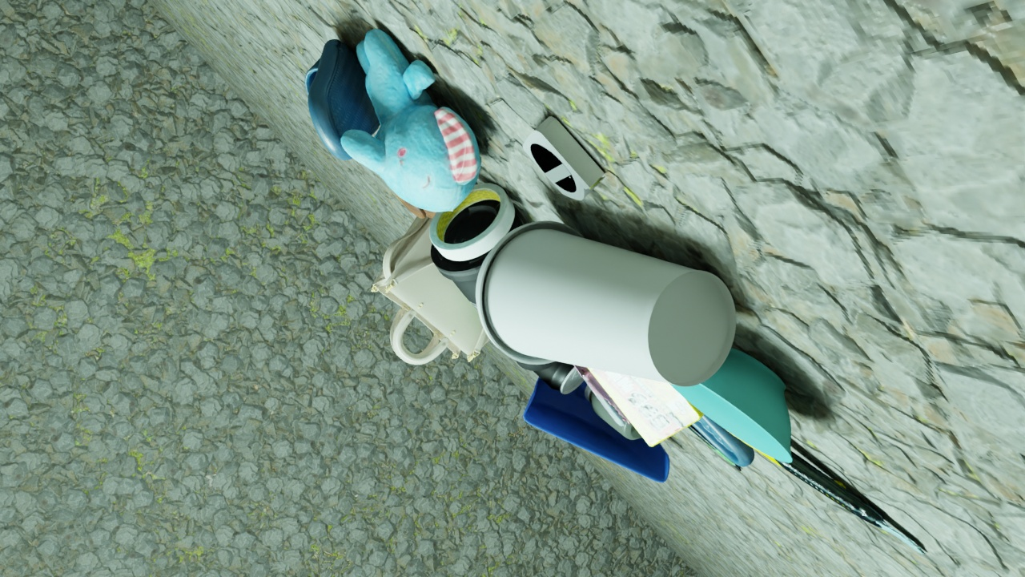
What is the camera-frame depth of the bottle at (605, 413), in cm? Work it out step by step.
Edges: (584, 388), (640, 438)
Physical size across the line of sight ≈ 11.2 cm
Size in pixels = √((640 − 584)² + (438 − 388)²) = 75 px
Focal length ≈ 730 px
Depth = focal length × physical size ÷ size in pixels = 730 × 11.2 ÷ 75 = 109.0 cm
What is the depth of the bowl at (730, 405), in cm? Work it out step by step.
Edges: (676, 386), (789, 463)
Physical size across the line of sight ≈ 10.9 cm
Size in pixels = √((789 − 676)² + (463 − 386)²) = 137 px
Depth = focal length × physical size ÷ size in pixels = 730 × 10.9 ÷ 137 = 58.1 cm
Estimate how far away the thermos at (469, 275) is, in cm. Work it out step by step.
Edges: (514, 206), (514, 360)
Physical size across the line of sight ≈ 18.0 cm
Size in pixels = 360 − 206 = 154 px
Depth = focal length × physical size ÷ size in pixels = 730 × 18.0 ÷ 154 = 85.3 cm
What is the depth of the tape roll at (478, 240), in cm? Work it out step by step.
Edges: (438, 251), (509, 198)
Physical size across the line of sight ≈ 9.4 cm
Size in pixels = √((509 − 438)² + (251 − 198)²) = 89 px
Depth = focal length × physical size ÷ size in pixels = 730 × 9.4 ÷ 89 = 77.1 cm
